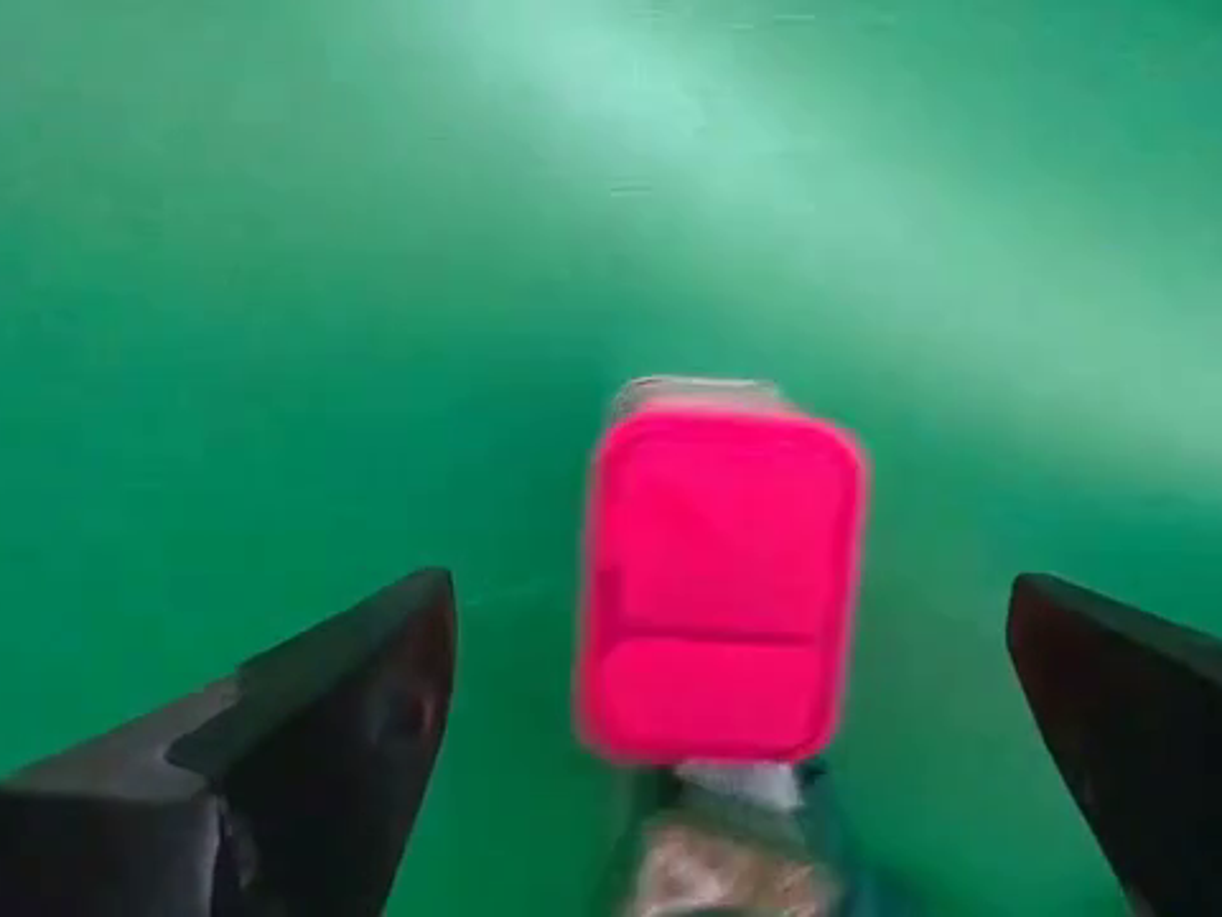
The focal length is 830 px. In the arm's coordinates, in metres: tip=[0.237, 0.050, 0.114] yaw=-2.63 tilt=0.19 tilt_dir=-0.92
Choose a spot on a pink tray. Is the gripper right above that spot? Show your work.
Pink tray: at (729, 497)
Going straight down, the gripper lands at: (719, 527)
Gap right in the picture ≈ 0.002 m
Gap up in the picture ≈ 0.006 m
Picture right, in the arm's axes = (cos(yaw), sin(yaw)) = (cos(-2.63), sin(-2.63)) = (-0.872, -0.490)
Picture up, in the arm's axes = (-sin(yaw), cos(yaw)) = (0.490, -0.872)
Move = gap right * picture right + gap up * picture up = 0.002 * (-0.872, -0.490) + 0.006 * (0.490, -0.872) = (0.001, -0.006) m
Target = tip + move = (0.237, 0.050) + (0.001, -0.006) = (0.238, 0.044) m
Length of the move = sqrt(0.001^2 + (-0.006)^2) = 0.006 m
Lined up (within 0.02 m)? 0.006 < 0.02, so yes
